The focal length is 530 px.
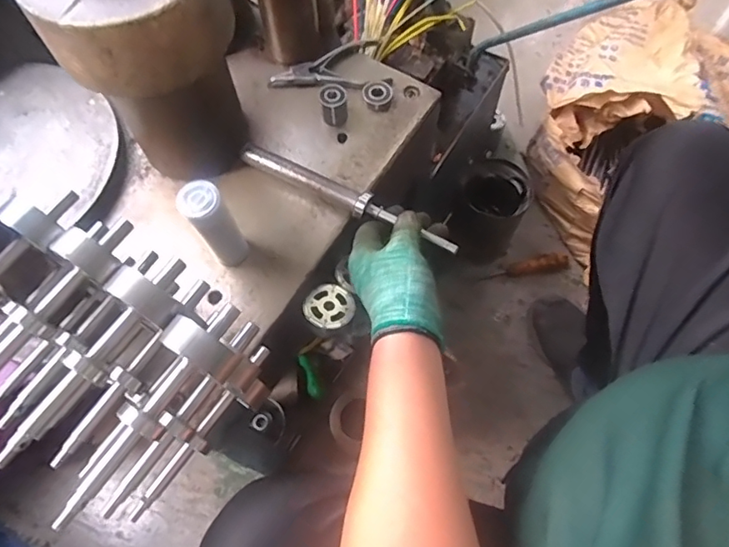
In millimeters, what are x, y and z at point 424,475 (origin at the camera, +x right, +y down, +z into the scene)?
(42, 142, 375)

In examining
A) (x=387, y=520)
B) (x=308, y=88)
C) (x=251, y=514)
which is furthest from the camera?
(x=308, y=88)

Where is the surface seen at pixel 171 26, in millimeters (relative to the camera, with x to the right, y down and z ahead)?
(-139, -177, 386)

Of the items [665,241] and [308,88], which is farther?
[308,88]

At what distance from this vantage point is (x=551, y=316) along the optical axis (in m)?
0.907

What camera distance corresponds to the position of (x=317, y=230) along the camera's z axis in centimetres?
54.8

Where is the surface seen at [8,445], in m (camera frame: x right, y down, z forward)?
(-0.214, 0.104, 0.326)

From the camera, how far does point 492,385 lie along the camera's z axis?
90.6 centimetres

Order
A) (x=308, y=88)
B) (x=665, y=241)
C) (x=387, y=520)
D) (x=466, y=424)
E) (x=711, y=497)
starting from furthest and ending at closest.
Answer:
(x=466, y=424) > (x=308, y=88) > (x=665, y=241) > (x=387, y=520) > (x=711, y=497)

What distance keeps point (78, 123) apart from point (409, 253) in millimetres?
390

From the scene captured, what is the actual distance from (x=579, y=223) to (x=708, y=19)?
0.871 meters

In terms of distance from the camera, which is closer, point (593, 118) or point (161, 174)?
point (161, 174)

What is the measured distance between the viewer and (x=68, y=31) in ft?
1.214

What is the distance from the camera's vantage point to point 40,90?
595mm

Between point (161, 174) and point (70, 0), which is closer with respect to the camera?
point (70, 0)

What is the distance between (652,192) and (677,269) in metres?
0.077

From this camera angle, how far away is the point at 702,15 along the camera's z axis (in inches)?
54.26

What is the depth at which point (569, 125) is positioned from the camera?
3.165ft

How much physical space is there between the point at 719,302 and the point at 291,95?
1.617 ft

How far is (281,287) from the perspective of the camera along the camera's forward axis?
0.514 m

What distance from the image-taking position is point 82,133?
573 mm

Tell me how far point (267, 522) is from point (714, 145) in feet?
1.737

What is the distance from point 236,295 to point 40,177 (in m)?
0.240
